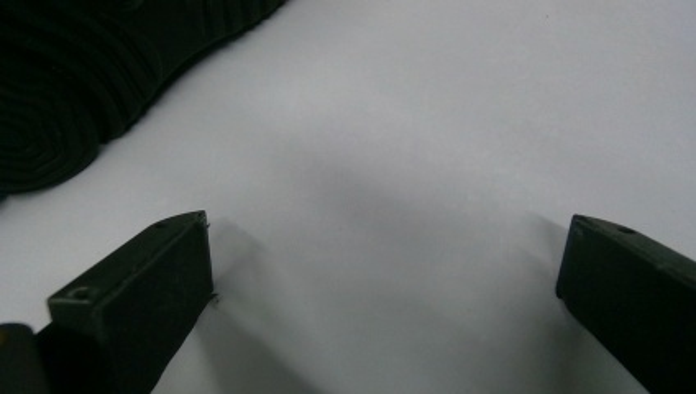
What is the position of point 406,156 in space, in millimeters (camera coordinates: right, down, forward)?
(21, -14, 128)

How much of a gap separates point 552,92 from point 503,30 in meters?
0.035

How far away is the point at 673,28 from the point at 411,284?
15.3cm

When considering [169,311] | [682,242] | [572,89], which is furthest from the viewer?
[572,89]

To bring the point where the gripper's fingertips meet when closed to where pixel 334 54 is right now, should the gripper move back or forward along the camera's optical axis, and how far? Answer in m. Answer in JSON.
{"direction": "forward", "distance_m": 0.038}

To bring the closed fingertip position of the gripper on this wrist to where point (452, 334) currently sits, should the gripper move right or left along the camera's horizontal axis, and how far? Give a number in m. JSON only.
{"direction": "right", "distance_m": 0.022}

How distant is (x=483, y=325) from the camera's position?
4.11 inches

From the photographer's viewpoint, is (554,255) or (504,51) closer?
(554,255)

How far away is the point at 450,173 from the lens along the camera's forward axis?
0.409 ft

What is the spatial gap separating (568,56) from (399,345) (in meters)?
0.127

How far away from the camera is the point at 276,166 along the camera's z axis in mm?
131

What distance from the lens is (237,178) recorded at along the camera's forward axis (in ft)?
0.426

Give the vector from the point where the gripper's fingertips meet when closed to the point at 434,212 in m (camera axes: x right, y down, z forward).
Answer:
(0.020, -0.001, 0.007)

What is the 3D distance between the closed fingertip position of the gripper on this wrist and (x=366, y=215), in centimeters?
0.8

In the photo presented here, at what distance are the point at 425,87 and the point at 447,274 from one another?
7.4cm

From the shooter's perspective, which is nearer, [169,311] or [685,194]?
[169,311]

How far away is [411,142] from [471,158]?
2.2cm

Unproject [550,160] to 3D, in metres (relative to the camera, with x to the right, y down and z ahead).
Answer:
(0.070, -0.013, 0.123)

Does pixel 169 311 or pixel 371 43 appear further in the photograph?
pixel 371 43

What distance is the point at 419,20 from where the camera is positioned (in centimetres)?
15.2

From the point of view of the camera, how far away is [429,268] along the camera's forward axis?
0.112 metres

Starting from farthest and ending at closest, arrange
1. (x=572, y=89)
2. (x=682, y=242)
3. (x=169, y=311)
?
(x=572, y=89) > (x=682, y=242) > (x=169, y=311)

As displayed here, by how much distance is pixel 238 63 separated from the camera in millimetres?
152

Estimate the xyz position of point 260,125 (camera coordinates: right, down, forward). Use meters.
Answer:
(-0.034, -0.028, 0.138)

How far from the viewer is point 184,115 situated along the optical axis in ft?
0.468

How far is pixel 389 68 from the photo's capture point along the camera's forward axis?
0.146 m

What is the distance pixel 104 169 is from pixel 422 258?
0.404 ft
